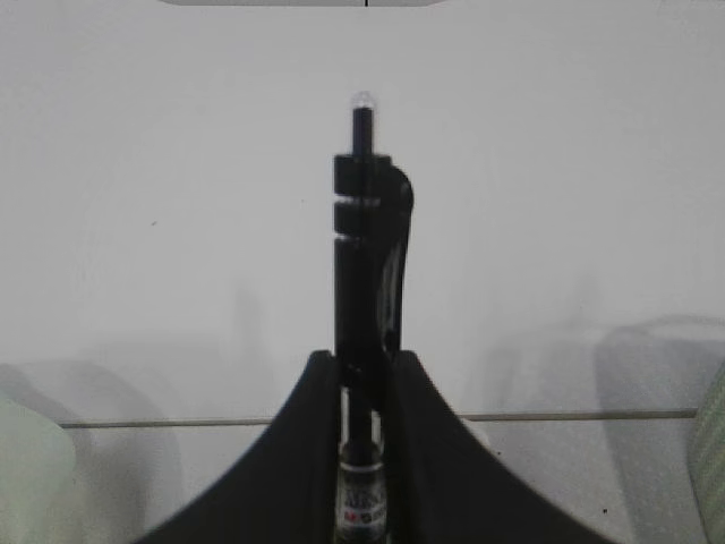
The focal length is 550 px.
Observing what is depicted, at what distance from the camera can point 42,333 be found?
365 millimetres

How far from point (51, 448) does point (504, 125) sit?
44.8 centimetres

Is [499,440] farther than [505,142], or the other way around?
[505,142]

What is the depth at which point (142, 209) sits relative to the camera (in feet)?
1.479

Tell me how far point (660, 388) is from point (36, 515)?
349 millimetres

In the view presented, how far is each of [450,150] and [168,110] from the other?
0.914 feet

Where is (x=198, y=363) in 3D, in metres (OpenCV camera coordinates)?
(-0.104, 0.071, 0.351)

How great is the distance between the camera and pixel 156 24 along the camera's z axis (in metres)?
0.680

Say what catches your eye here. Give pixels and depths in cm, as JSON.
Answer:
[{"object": "black pen", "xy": [365, 273], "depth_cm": 10.6}]

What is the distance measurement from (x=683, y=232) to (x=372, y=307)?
0.410m

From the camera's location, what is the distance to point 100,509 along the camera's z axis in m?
0.289

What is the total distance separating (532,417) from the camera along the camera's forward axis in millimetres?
328

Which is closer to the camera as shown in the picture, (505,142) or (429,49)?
(505,142)

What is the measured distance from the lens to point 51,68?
0.604 m

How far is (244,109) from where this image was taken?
0.554 m

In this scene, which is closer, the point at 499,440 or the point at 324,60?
the point at 499,440

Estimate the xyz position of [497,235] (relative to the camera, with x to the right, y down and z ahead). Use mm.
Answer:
(103, -12, 433)

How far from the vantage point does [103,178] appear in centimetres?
47.6
